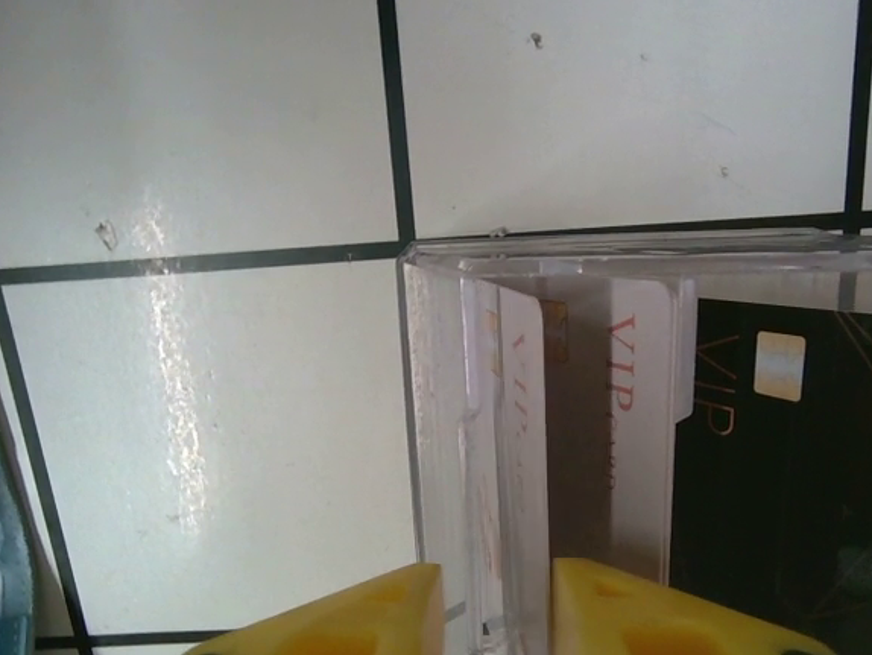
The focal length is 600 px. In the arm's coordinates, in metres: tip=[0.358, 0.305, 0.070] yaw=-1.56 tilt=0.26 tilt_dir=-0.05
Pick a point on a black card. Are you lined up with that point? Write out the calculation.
Black card: at (860, 438)
Where the gripper would land: (496, 572)
Gap right in the image ≈ 0.055 m
Gap up in the image ≈ 0.023 m
Image right, in the arm's axes = (cos(yaw), sin(yaw)) = (cos(-1.56), sin(-1.56)) = (0.011, -1.000)
Image up, in the arm's axes = (-sin(yaw), cos(yaw)) = (1.000, 0.011)
Move = gap right × image right + gap up × image up = 0.055 × (0.011, -1.000) + 0.023 × (1.000, 0.011) = (0.024, -0.055) m
Goal = tip + move = (0.358, 0.305) + (0.024, -0.055) = (0.382, 0.250) m
Length of the move = √(0.024² + (-0.055)²) = 0.060 m
Lined up (within 0.02 m)? 0.060 ≥ 0.02, so no
